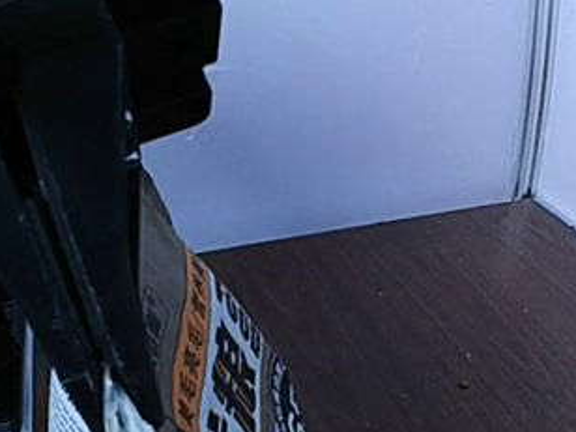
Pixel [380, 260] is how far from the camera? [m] The depth is 0.750 m.
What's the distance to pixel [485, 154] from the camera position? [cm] The depth is 91.8 cm.
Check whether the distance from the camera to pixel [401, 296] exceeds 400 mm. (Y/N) Y
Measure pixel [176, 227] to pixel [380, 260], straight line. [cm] About 26.1 cm apart.
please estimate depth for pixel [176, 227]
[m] Somewhere near 0.804 m.
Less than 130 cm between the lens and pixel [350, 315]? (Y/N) Y
